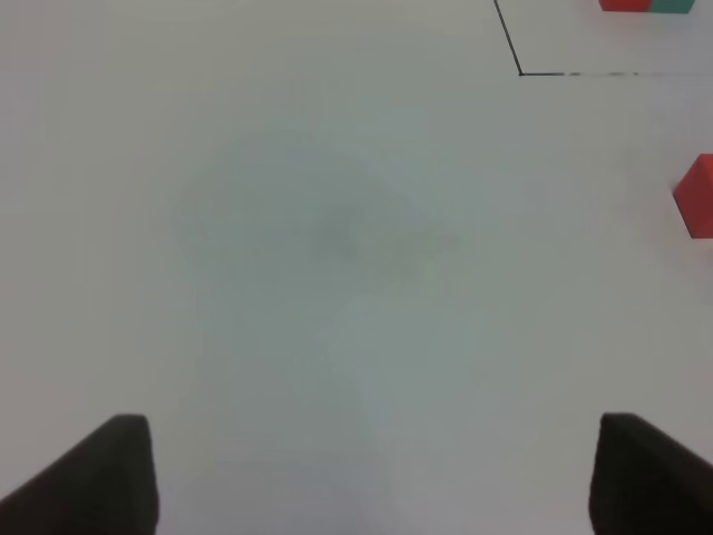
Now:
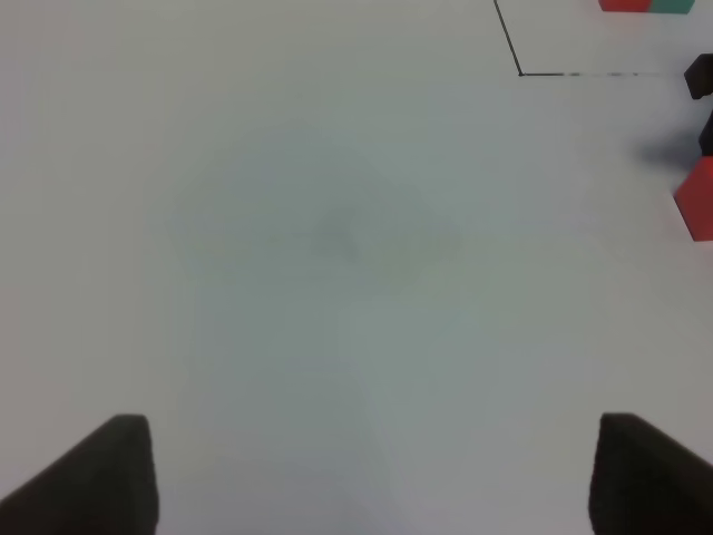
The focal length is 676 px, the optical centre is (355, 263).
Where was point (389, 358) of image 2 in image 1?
[388, 357]
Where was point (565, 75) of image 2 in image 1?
[565, 74]
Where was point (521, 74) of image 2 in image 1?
[521, 73]
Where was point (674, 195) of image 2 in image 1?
[673, 193]
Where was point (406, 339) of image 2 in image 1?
[405, 338]
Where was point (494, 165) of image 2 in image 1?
[493, 165]
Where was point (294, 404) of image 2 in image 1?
[294, 403]
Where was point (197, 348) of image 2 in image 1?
[197, 348]
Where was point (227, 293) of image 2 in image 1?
[227, 293]
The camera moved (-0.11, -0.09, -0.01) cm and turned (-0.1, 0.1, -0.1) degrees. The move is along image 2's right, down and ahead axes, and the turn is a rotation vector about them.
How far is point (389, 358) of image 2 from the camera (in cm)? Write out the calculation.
Same point in image 1: (388, 357)
Lens distortion: small
Corrected for the turn = (388, 357) rotated by (0.1, -0.1, 0.1) degrees = (387, 356)
Parallax in x = 387 − 389 = -2 px, too small to triangulate
Estimated depth ≈ 38.2 cm
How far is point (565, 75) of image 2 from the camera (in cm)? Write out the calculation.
Same point in image 1: (565, 74)
Lens distortion: small
Corrected for the turn = (565, 74) rotated by (0.1, -0.1, 0.1) degrees = (564, 73)
Parallax in y = 73 − 75 = -2 px, too small to triangulate
Estimated depth ≈ 52.4 cm
